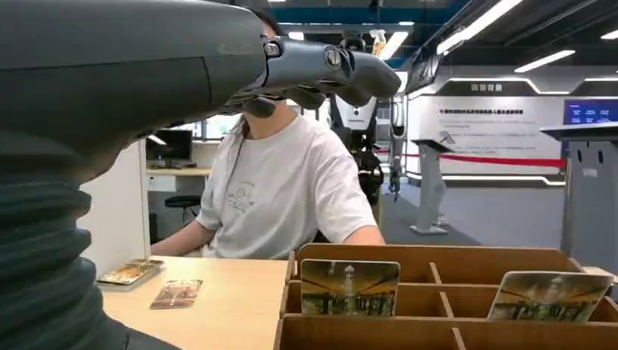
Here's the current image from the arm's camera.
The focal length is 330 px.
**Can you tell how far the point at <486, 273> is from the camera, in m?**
0.220 m

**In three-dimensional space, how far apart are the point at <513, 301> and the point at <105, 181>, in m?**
0.522 m

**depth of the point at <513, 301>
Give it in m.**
0.169 m

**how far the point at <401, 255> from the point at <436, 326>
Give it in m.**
0.056 m

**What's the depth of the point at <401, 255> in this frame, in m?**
0.221 m

